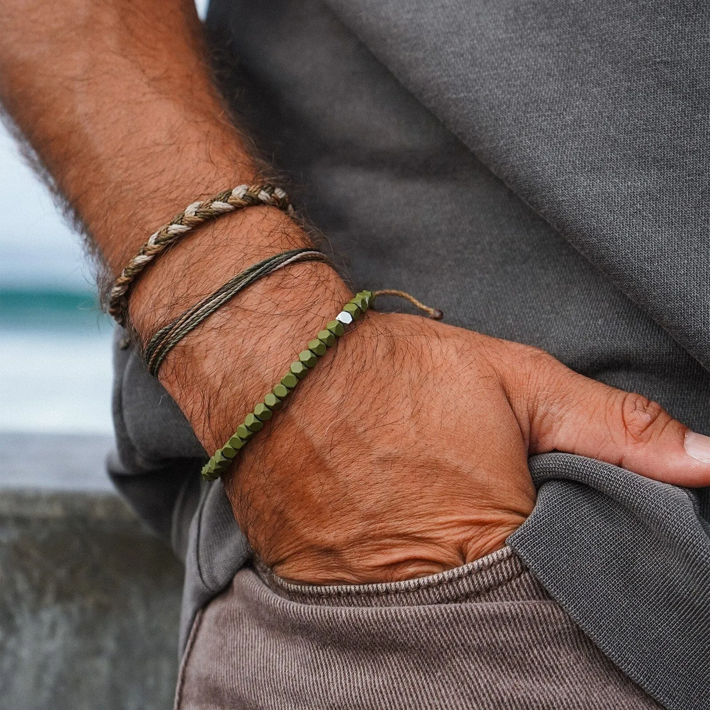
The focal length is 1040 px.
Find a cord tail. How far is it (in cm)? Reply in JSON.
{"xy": [411, 300], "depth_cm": 31.1}
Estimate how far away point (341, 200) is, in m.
0.351
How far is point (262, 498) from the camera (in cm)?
28.6
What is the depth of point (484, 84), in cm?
29.4
